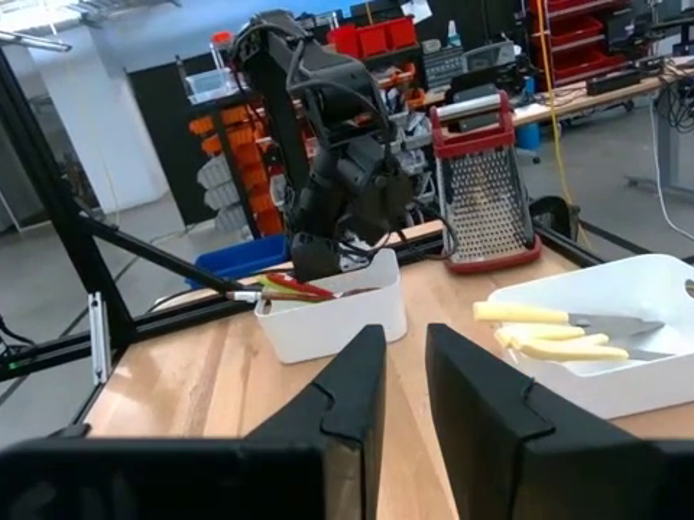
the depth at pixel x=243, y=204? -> Depth: 278.0 centimeters.
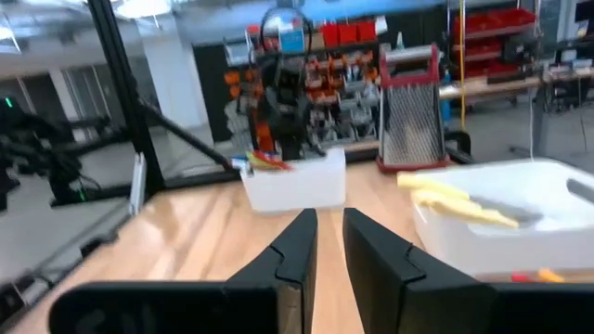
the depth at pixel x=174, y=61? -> Depth: 454.6 centimeters.
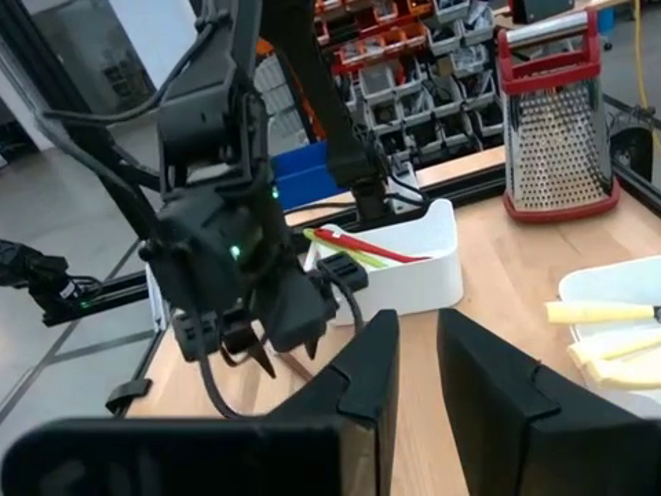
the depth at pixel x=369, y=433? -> Depth: 5.2 centimeters.
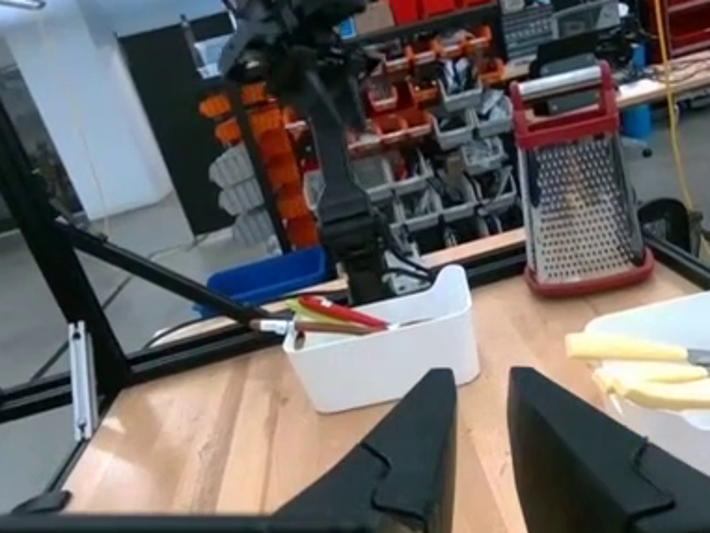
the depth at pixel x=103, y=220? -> Depth: 534.5 centimeters.
